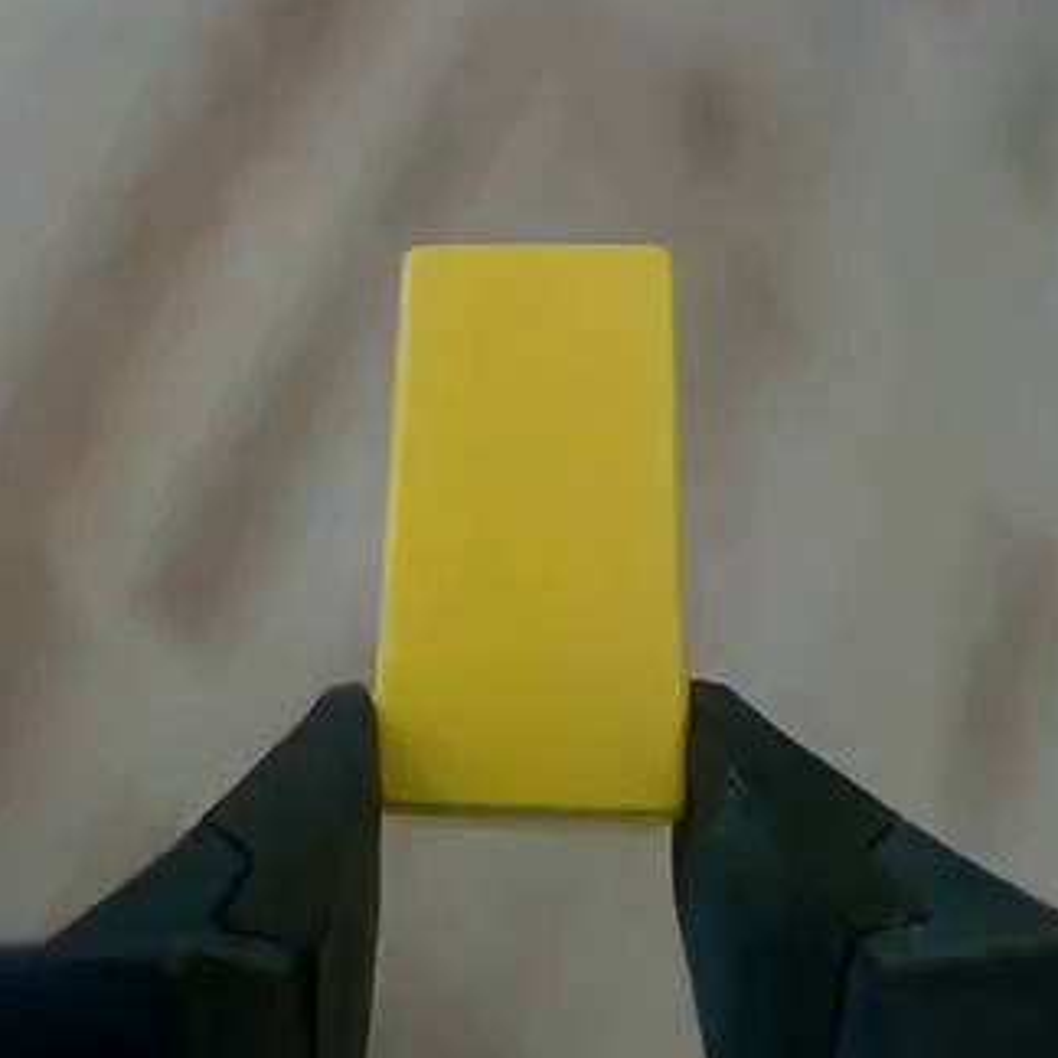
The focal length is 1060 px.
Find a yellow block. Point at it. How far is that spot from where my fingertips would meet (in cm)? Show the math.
Where the fingertips would meet: pixel (516, 746), depth ≈ 11.0 cm
Yellow block: pixel (530, 654), depth ≈ 9.7 cm
Ahead = object depth - fingertip depth = 9.7 - 11.0 = -1.3 cm
Right of the fingertips ≈ 0.0 cm
Down from the fingertips ≈ -1.1 cm
Straight-line distance = √(ahead² + right² + down²) = √((-1.3)² + 0.0² + (-1.1)²) = 1.7 cm
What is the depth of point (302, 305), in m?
0.304
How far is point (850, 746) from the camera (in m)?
0.284
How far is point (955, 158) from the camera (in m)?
0.373
